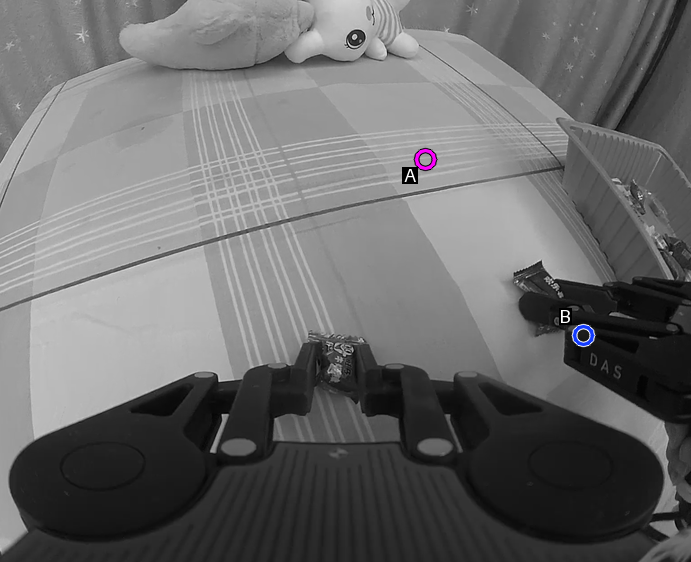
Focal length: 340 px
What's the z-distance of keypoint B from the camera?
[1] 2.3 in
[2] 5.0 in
2

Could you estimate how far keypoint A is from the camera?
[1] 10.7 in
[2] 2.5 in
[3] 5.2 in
1

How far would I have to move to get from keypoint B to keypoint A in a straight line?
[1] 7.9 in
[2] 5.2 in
1

